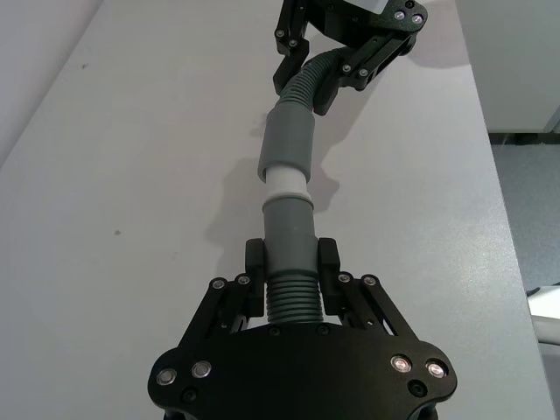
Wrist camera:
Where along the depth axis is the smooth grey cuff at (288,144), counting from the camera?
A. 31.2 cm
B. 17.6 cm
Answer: B.
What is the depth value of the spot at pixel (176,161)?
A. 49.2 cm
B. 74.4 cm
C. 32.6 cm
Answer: C.
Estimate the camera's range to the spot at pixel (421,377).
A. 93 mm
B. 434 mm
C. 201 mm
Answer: A.
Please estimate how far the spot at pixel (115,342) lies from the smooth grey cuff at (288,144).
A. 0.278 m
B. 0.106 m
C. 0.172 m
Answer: C.
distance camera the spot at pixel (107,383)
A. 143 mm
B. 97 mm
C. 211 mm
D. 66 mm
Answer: C.
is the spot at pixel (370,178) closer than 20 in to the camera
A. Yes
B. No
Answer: A.
